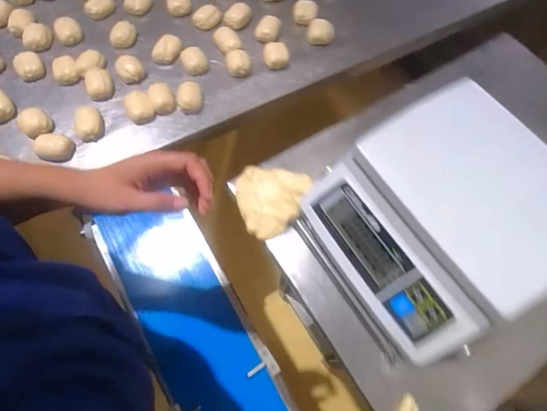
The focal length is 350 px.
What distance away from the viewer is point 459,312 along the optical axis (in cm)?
36.1

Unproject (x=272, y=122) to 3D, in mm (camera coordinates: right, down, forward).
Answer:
(-2, -167, 702)

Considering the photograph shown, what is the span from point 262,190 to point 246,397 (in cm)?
34.4

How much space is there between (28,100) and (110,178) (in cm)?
46.8

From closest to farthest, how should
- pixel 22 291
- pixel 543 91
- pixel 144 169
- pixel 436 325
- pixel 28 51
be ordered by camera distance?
pixel 22 291 → pixel 144 169 → pixel 436 325 → pixel 543 91 → pixel 28 51

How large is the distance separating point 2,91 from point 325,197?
2.081ft

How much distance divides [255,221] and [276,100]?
310 millimetres

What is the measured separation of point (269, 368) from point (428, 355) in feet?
0.939

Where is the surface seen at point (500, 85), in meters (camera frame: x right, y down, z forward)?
(0.379, -0.201, 0.582)

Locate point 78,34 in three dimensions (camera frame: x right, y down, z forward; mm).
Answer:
(-405, -355, 724)

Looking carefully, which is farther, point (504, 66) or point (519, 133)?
point (504, 66)

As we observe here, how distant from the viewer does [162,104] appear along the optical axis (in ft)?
2.099

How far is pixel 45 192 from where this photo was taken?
13.41 inches

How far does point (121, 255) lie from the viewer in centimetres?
64.9

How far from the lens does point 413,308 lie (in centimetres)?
38.9

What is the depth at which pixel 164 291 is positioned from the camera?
631 millimetres

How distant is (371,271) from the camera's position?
1.356ft

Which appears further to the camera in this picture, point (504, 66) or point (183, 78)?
point (183, 78)

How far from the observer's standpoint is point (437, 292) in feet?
1.218

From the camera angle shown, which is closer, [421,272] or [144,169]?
[144,169]

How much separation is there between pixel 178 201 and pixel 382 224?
22.9cm

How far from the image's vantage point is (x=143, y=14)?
77.7cm

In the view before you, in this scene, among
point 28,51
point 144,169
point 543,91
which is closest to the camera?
point 144,169
